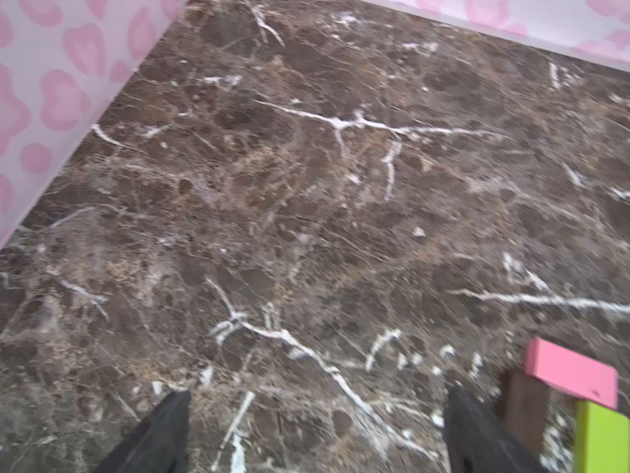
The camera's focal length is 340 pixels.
Ignoring sideways offset, the yellow block at (602, 430) is ahead of the fingertips along the gripper's pointing direction by 9.4 cm.
Seen from the wrist camera, the yellow block at (602, 430) is offset from the fingertips by 21.3 cm right.
From the wrist cam's viewpoint, getting the tool on the yellow block at (602, 430) means going down.
